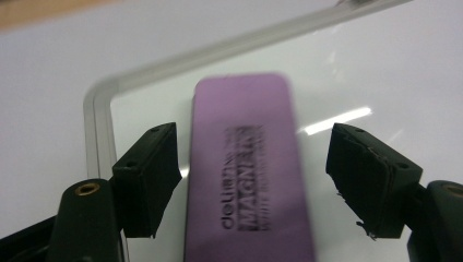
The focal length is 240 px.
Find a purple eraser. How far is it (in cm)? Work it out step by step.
Location: (248, 226)
Endpoints: (190, 168), (299, 168)
Apparent size = 299 - 190 = 109 px
Physical size ≈ 4.8 cm
Distance = focal length * physical size / apparent size = 240 * 4.8 / 109 = 10.6 cm
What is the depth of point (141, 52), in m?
0.19
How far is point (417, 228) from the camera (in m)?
0.06
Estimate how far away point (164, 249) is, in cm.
11.9
